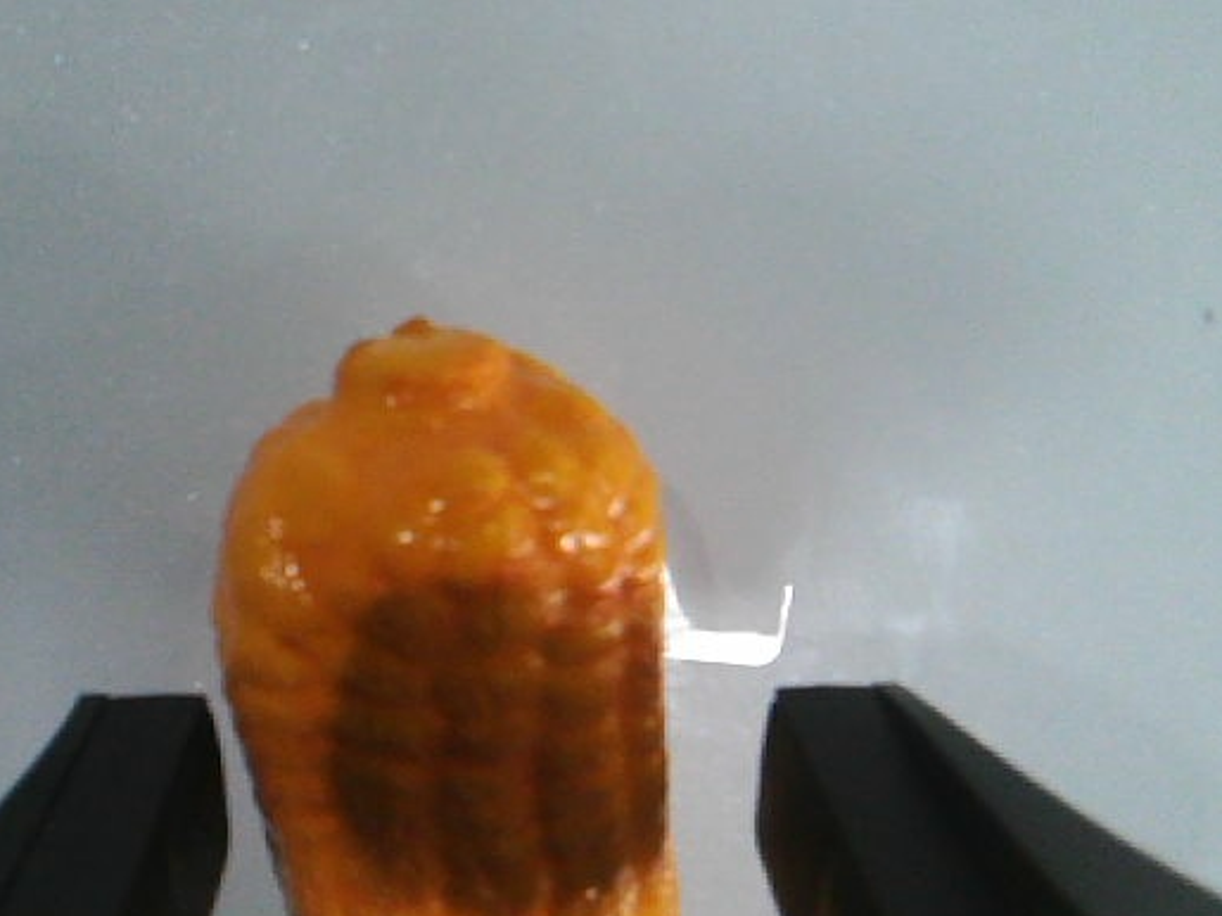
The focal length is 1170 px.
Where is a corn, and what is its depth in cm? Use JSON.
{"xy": [437, 599], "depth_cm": 9.4}
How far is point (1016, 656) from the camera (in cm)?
14.5
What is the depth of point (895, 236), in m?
0.130
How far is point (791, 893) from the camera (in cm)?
10.5
